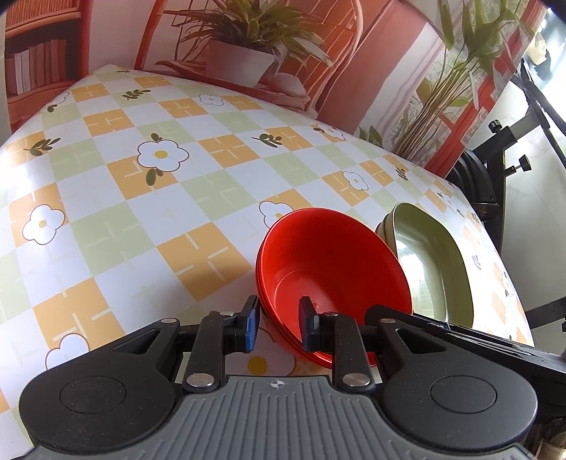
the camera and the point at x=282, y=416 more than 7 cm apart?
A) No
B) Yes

A

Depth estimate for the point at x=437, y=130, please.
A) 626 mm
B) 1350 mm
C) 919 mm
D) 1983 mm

A

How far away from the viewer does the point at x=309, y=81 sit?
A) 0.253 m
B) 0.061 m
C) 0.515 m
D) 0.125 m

C

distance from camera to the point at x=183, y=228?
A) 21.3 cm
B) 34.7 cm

A

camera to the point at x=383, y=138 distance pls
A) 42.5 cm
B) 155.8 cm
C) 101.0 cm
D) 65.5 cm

D

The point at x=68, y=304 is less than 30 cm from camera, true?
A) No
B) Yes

B

